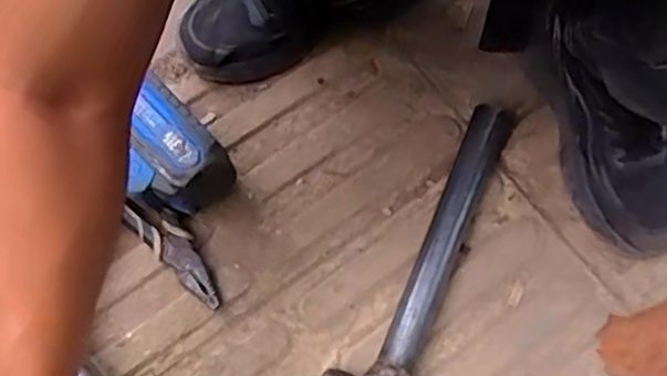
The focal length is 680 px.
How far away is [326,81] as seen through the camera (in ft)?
2.242

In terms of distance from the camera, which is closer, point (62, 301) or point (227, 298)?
point (62, 301)

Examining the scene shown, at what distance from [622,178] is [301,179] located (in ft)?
0.931

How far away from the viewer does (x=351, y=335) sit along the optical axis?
60.1 cm

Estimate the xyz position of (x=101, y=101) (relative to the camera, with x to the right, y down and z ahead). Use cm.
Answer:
(-12.7, -4.7, 37.0)

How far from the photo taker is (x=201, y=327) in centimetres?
59.4

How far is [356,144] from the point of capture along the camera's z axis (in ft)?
2.180

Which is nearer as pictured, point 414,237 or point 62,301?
point 62,301

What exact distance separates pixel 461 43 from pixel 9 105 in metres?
0.497

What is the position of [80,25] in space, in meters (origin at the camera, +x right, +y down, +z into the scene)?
(-0.119, -0.076, 0.319)

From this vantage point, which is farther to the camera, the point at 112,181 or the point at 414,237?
the point at 414,237

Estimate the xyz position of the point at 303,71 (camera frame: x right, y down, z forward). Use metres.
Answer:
(-0.030, -0.115, 0.685)

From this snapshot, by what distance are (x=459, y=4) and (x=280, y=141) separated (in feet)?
0.791

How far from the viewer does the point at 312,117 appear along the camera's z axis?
671 mm

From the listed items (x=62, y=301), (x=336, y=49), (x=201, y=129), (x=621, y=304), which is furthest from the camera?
(x=336, y=49)

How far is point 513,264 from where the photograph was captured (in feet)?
2.074

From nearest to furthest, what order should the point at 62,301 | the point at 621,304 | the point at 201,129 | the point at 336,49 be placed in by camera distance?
1. the point at 62,301
2. the point at 201,129
3. the point at 621,304
4. the point at 336,49

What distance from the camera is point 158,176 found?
54.8cm

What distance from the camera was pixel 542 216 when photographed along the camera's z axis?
0.649 meters

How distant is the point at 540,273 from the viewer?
24.81 inches

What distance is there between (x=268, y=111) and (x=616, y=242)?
1.125 ft

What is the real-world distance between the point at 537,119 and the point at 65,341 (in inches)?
19.12

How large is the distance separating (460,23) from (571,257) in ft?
0.872
